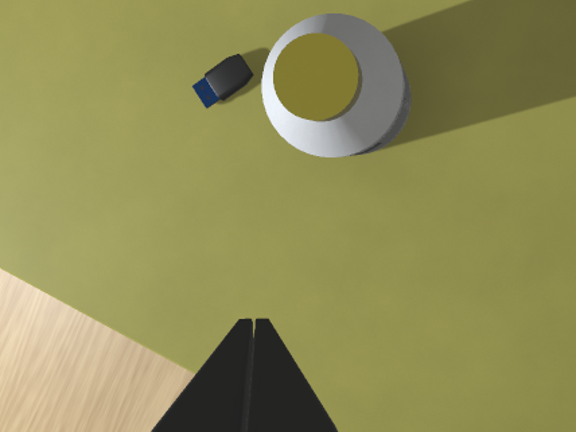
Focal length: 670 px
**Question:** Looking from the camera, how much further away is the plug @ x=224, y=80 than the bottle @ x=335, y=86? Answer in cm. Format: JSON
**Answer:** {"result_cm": 12.0}

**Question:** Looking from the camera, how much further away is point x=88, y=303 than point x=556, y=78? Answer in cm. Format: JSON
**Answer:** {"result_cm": 6.7}

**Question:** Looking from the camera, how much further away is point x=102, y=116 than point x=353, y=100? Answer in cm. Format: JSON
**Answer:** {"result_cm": 14.1}

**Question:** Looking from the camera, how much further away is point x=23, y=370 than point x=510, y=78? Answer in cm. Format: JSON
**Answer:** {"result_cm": 79.2}

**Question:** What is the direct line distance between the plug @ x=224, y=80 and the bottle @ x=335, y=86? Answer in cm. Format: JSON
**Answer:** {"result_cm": 13.2}

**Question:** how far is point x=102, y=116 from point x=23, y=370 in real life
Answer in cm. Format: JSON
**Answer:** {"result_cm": 86.6}

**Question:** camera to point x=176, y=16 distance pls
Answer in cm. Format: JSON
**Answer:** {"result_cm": 36.0}

